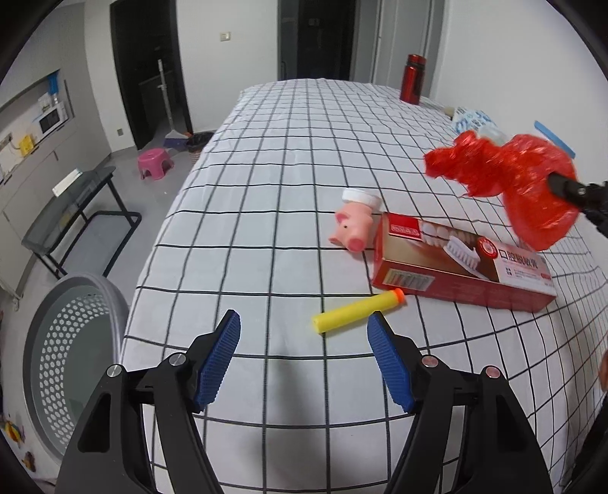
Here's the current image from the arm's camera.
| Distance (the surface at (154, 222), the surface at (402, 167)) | 148 centimeters. |
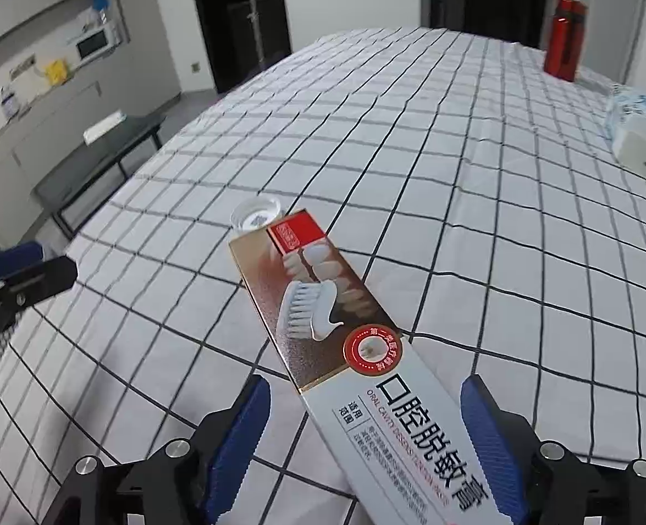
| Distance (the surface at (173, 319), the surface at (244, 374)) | 7 centimeters. |
